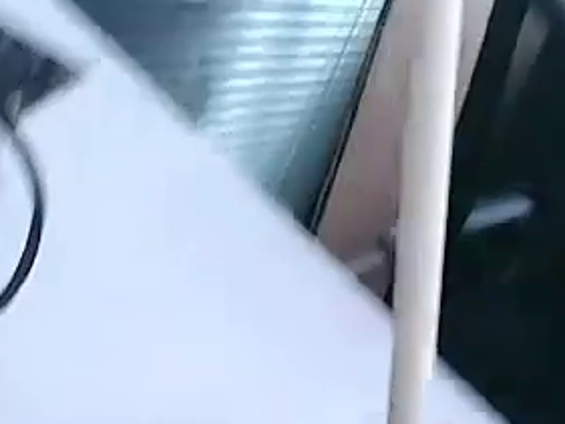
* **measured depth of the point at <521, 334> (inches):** 29.4
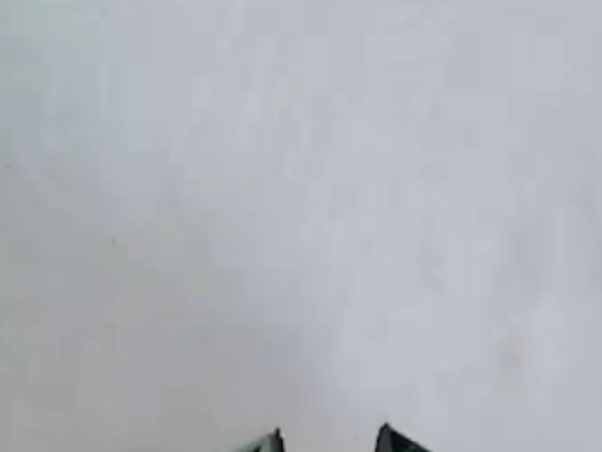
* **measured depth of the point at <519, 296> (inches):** 6.5
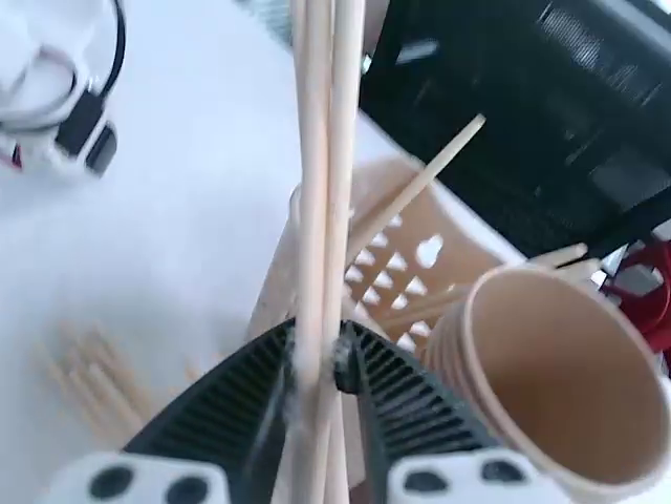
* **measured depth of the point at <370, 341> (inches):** 4.8
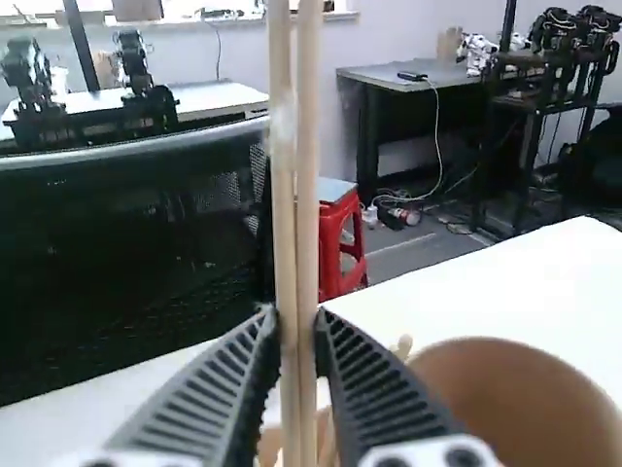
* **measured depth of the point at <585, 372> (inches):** 15.7
